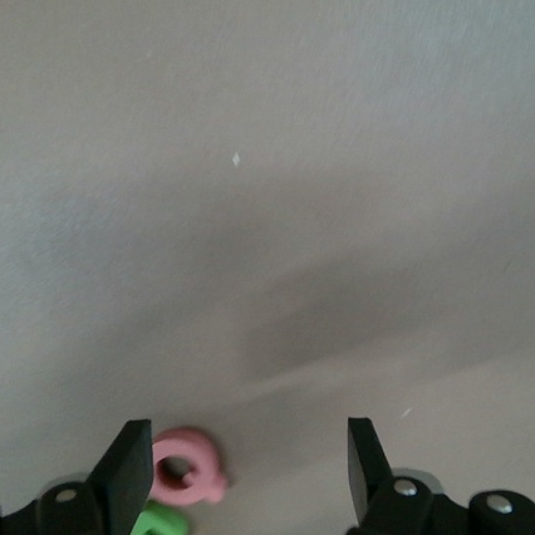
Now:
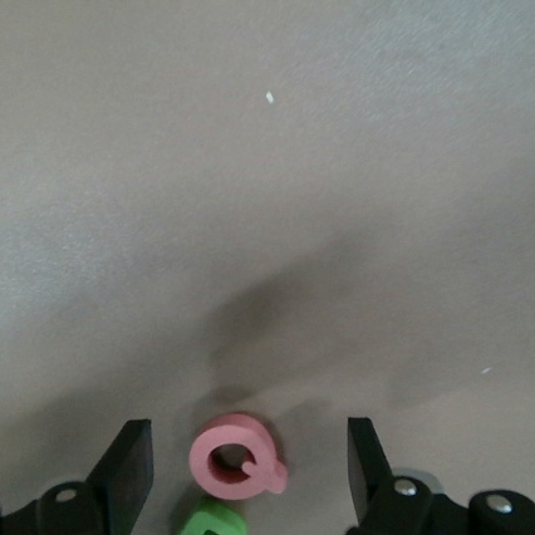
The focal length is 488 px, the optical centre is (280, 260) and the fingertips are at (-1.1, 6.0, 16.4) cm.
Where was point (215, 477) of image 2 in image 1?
[161, 484]
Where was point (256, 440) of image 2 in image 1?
[200, 453]
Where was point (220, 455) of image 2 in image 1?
[167, 465]
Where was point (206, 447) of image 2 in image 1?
[156, 457]
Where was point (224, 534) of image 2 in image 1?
[164, 534]
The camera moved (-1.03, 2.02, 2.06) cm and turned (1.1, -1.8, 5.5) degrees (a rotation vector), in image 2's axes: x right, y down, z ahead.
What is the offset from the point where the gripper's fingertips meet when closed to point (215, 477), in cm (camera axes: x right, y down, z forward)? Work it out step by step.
Same point in image 1: (161, 484)
Lens distortion: small
Without the rotation = (161, 484) rotated by (-1.1, 1.8, -5.5) degrees = (199, 504)
Disparity in y = 504 - 477 = 27 px
Pixels from centre = 504 - 260 = 244 px
Depth = (focal length · move down - pixels from centre · move ahead) / disparity = (488 · 2.02 - 244 · 2.06) / 27 = (985.76 - 502.64) / 27 = 483.12 / 27 = 17.9 cm
Right of the camera = (x - centre x) · depth / focal length = (215 - 280) · 17.9 / 488 = -2.4 cm
Down from the camera = (y - centre y) · depth / focal length = (477 - 260) · 17.9 / 488 = 8.0 cm
Offset = (right, down, depth) - fingertips = (-2.4, 8.0, 17.9) - (-1.1, 6.0, 16.4) = (-1.3, 2.0, 1.5) cm
Between the fingers? no
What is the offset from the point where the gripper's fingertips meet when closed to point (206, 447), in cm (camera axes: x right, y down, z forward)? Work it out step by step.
Same point in image 1: (156, 457)
Lens distortion: small
Without the rotation = (156, 457) rotated by (-1.1, 1.8, -5.5) degrees = (191, 477)
Disparity in y = 477 - 447 = 30 px
Pixels from centre = 477 - 260 = 217 px
Depth = (focal length · move down - pixels from centre · move ahead) / disparity = (488 · 2.02 - 217 · 2.06) / 30 = (985.76 - 447.02) / 30 = 538.74 / 30 = 18.0 cm
Right of the camera = (x - centre x) · depth / focal length = (206 - 280) · 18.0 / 488 = -2.7 cm
Down from the camera = (y - centre y) · depth / focal length = (447 - 260) · 18.0 / 488 = 6.9 cm
Offset = (right, down, depth) - fingertips = (-2.7, 6.9, 18.0) - (-1.1, 6.0, 16.4) = (-1.6, 0.9, 1.6) cm
Between the fingers? no
